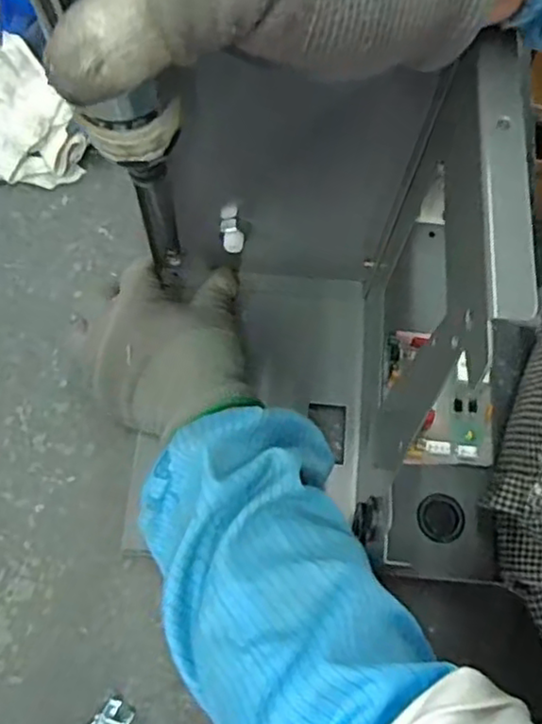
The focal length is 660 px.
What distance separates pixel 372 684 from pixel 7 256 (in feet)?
1.289

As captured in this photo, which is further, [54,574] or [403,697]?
[54,574]

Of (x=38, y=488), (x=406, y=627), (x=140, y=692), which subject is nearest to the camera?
(x=406, y=627)

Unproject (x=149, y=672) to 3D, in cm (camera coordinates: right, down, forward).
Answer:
(-7.3, 18.7, 39.9)

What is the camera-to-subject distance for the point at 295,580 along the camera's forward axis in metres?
0.299

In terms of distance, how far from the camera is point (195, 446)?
323 mm

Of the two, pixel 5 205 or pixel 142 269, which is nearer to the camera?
pixel 142 269

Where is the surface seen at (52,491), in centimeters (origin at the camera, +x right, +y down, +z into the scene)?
(-14.3, 8.5, 43.6)

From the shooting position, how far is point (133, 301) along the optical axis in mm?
405

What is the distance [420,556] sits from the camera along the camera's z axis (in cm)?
41.1

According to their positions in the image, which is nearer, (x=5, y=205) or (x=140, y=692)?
(x=140, y=692)

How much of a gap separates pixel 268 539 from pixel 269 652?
5.2 cm

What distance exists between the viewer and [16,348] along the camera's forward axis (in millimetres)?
472

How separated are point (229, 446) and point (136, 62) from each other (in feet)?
0.629

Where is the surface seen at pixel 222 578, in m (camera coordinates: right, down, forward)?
(-0.022, 0.099, 0.303)

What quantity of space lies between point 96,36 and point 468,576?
1.175 ft

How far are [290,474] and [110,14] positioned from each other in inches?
8.51

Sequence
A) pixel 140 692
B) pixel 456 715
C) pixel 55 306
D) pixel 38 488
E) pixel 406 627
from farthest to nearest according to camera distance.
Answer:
1. pixel 55 306
2. pixel 38 488
3. pixel 140 692
4. pixel 406 627
5. pixel 456 715

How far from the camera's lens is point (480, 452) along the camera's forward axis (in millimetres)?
427

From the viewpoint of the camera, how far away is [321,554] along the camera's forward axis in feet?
1.016

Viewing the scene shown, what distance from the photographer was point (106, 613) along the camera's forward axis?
0.408m

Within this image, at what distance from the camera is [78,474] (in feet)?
1.444

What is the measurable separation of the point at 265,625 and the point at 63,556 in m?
0.184
